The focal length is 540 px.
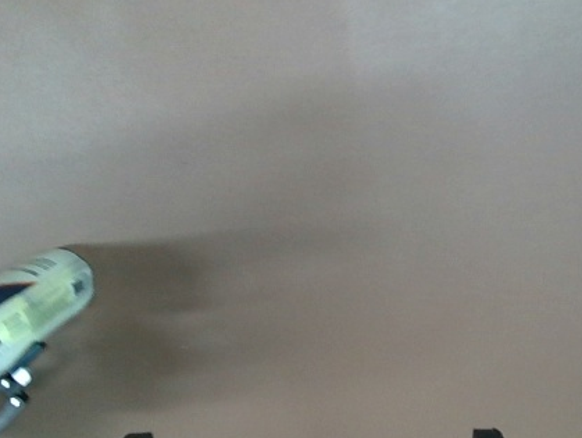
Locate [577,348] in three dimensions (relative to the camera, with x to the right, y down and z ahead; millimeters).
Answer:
(303, 137, 534)

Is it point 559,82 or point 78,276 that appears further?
point 78,276

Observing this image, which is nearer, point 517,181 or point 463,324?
point 517,181

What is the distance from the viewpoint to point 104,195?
57.6 centimetres

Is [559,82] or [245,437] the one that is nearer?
[559,82]

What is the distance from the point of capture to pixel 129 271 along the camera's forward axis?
597 millimetres

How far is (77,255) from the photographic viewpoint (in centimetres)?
60.3

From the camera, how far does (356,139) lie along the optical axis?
0.52 meters

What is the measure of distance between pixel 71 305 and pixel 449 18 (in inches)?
17.70

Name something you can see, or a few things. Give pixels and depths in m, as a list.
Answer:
- can (0, 317): 0.464 m

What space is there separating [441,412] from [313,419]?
5.79 inches

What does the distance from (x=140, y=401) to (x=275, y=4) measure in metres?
0.46

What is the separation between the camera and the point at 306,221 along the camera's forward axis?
54.7cm

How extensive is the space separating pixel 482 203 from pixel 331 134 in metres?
0.16

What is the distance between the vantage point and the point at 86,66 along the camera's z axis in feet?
1.77

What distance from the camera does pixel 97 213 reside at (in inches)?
22.96

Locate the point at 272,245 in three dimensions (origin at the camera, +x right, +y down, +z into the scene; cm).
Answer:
(-1.8, 2.8, 56.0)

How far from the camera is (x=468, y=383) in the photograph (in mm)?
567
